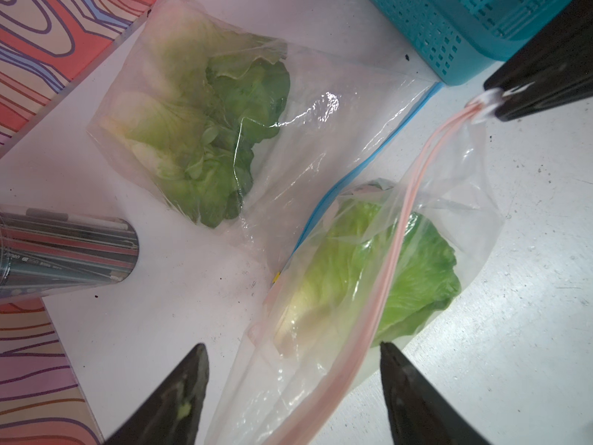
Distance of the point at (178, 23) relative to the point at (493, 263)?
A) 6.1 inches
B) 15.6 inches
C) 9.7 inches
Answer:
B) 15.6 inches
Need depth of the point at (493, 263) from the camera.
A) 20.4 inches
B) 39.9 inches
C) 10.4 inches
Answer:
C) 10.4 inches
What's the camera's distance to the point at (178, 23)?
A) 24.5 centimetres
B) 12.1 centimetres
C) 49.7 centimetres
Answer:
A) 24.5 centimetres
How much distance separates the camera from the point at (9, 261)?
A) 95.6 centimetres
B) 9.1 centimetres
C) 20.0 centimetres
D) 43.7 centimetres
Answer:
C) 20.0 centimetres
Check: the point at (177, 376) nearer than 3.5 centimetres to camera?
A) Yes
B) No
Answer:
B) No
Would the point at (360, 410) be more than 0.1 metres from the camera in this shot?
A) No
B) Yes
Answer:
B) Yes
